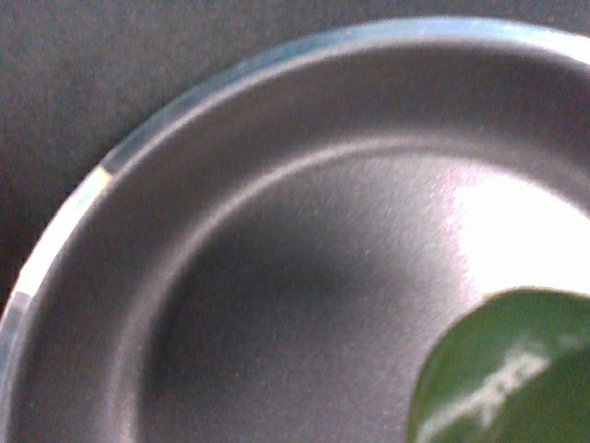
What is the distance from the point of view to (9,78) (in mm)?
181

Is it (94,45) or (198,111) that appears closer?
(198,111)

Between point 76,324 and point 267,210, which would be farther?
point 267,210

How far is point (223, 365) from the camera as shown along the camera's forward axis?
0.18m

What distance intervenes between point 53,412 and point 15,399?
0.045 ft

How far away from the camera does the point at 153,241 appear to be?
6.48 inches

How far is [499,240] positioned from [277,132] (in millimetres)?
78

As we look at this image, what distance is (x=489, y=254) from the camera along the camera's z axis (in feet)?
0.58

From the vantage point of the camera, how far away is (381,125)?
0.17m

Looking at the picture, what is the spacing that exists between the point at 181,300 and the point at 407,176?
0.08 meters

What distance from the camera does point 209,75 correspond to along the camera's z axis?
7.13 inches

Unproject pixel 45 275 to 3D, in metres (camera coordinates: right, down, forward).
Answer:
(-0.064, 0.014, 0.145)

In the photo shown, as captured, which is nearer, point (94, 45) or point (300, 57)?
point (300, 57)

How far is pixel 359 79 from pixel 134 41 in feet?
0.25

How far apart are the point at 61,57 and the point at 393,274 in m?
0.13

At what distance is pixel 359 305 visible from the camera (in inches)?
6.99

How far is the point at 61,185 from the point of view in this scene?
0.593ft

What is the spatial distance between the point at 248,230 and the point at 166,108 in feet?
0.16

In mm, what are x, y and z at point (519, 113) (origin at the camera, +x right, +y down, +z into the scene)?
(64, -31, 162)

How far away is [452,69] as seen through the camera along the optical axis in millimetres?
151

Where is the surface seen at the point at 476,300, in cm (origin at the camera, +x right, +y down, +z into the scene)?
(5.7, 2.5, 17.7)
